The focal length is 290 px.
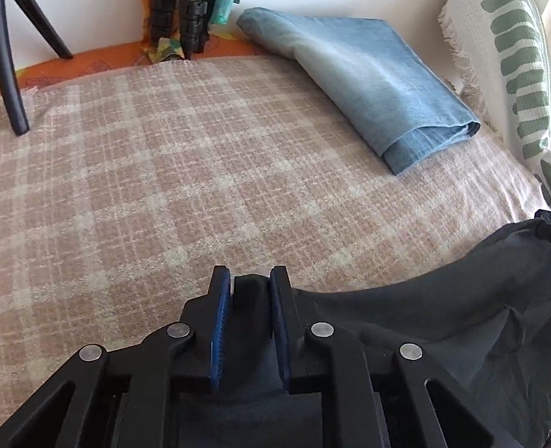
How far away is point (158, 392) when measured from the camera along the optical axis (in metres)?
0.06

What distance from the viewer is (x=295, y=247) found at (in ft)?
0.59

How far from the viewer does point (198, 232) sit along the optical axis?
0.17 meters

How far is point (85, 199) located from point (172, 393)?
0.14m

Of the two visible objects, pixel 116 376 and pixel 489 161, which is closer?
pixel 116 376

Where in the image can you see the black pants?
(434, 339)

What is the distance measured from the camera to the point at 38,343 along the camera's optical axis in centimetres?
10.3

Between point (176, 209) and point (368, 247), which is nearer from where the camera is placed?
point (176, 209)

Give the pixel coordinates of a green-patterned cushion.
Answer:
[510,42]

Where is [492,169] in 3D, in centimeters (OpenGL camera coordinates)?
(32.0, 7.1, -33.2)

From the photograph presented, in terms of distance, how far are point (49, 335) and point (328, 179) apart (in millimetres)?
212

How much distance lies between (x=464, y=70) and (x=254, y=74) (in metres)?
0.46

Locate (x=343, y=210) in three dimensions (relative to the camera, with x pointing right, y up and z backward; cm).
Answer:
(4.9, 0.9, -20.6)

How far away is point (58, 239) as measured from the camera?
13.5 centimetres

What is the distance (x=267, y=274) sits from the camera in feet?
0.54

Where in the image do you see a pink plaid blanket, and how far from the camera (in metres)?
(161, 188), 0.174 metres

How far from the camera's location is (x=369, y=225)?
0.673 feet

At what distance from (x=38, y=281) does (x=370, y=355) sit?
0.16 metres

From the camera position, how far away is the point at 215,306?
91 millimetres
